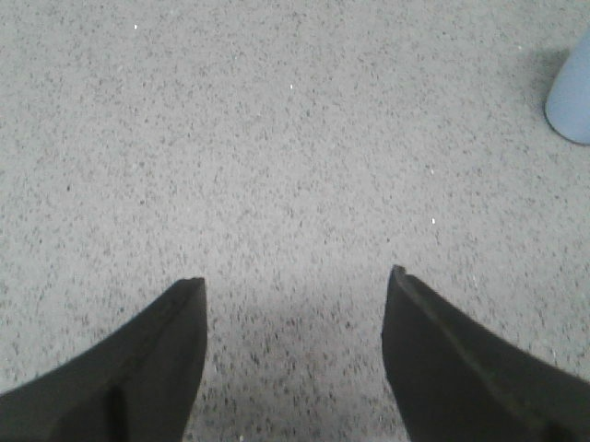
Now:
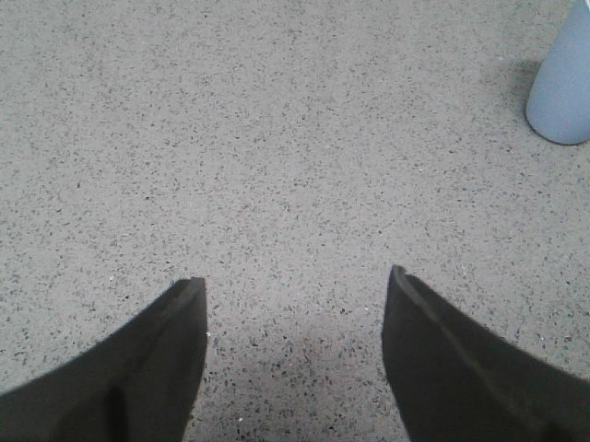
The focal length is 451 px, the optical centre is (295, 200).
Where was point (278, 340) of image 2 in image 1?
[281, 358]
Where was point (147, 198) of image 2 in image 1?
[141, 202]
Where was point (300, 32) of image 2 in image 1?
[306, 16]
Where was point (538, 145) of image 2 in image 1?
[557, 146]
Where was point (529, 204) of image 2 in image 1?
[545, 210]
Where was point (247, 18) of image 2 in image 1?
[248, 0]
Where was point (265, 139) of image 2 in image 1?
[268, 137]
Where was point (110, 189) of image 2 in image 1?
[102, 192]
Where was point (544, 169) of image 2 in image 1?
[562, 172]
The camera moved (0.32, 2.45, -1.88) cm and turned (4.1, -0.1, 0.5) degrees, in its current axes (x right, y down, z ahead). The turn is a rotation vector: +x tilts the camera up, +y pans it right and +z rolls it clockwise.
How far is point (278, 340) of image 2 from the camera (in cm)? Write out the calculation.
Match in image 1: (281, 358)
Lens distortion: small
With the camera's turn undone = (281, 358) rotated by (-4.1, 0.1, -0.5) degrees = (283, 395)
Disparity in y = 395 - 340 = 55 px
Pixels from centre = 395 - 200 = 195 px
Depth = (focal length * move down - pixels from centre * move ahead) / disparity = (451 * 2.45 - 195 * (-1.88)) / 55 = (1104.95 - (-366.6)) / 55 = 1471.55 / 55 = 26.8 cm
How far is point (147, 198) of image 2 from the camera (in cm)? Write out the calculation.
Match in image 1: (141, 202)
Lens distortion: small
With the camera's turn undone = (141, 202) rotated by (-4.1, 0.1, -0.5) degrees = (142, 236)
Disparity in y = 236 - 198 = 38 px
Pixels from centre = 236 - 200 = 36 px
Depth = (focal length * move down - pixels from centre * move ahead) / disparity = (451 * 2.45 - 36 * (-1.88)) / 38 = (1104.95 - (-67.68)) / 38 = 1172.63 / 38 = 30.9 cm
